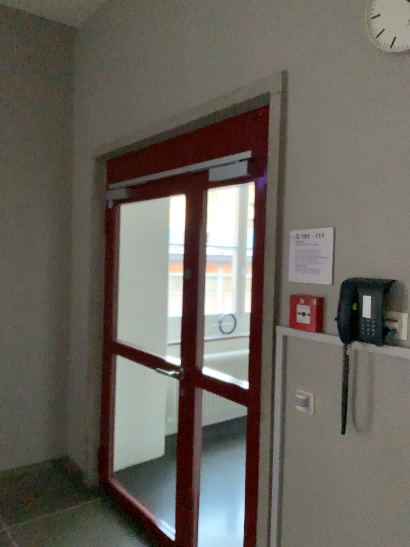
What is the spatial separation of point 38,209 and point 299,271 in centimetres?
241

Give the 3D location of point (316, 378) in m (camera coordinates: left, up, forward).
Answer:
(-0.42, -0.42, 1.74)

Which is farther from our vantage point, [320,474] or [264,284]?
[264,284]

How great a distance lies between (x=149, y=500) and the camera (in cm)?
313

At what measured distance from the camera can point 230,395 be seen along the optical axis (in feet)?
7.14

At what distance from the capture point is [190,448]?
7.84 feet

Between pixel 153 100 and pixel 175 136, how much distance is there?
279 mm

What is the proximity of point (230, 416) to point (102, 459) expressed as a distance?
1.63m

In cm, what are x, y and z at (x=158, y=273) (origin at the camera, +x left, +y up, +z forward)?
(38, -5, 383)

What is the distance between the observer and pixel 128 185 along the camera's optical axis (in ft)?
9.78

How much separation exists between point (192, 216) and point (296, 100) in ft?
2.83

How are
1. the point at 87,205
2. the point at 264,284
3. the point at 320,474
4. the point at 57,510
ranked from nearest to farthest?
1. the point at 320,474
2. the point at 264,284
3. the point at 57,510
4. the point at 87,205

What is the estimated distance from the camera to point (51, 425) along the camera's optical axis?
11.9 ft

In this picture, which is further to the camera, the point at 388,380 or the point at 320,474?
the point at 320,474

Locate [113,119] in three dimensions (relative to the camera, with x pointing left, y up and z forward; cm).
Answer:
(60, 98, 306)

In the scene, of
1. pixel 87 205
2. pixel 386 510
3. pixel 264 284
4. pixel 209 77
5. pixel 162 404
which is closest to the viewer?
pixel 386 510

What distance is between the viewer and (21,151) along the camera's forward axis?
134 inches

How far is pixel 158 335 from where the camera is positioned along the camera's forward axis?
385cm

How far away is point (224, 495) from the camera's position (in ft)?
10.6

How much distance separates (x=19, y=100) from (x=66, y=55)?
57 centimetres

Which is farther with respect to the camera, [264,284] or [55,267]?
[55,267]

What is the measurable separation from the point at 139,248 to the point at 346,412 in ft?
8.15

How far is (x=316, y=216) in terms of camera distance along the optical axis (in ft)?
5.73
